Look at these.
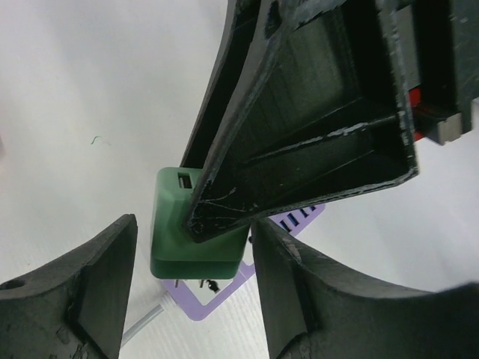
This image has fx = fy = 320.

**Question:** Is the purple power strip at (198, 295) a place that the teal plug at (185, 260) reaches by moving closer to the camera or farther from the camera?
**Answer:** farther

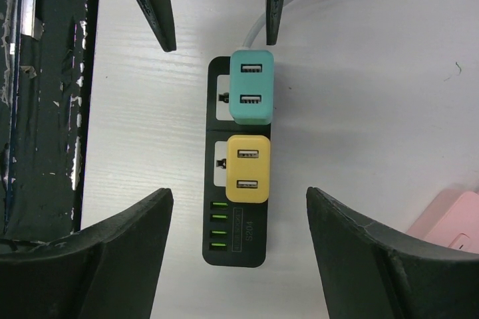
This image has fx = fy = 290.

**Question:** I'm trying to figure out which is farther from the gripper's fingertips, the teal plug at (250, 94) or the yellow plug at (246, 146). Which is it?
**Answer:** teal plug

